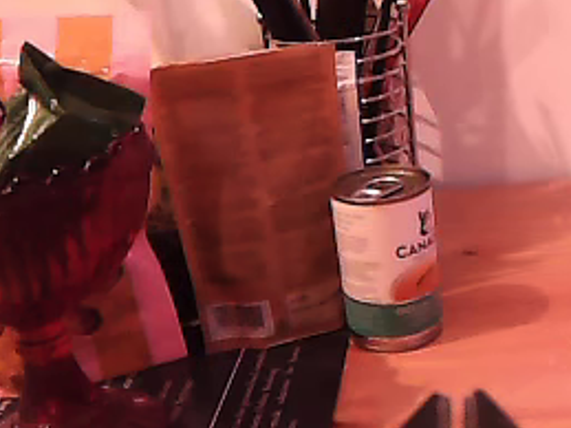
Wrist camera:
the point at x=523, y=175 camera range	74 centimetres
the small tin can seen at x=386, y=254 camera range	50 centimetres
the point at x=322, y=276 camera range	55 centimetres
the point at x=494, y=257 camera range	66 centimetres
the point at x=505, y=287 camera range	61 centimetres
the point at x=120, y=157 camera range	41 centimetres
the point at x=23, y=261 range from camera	40 centimetres
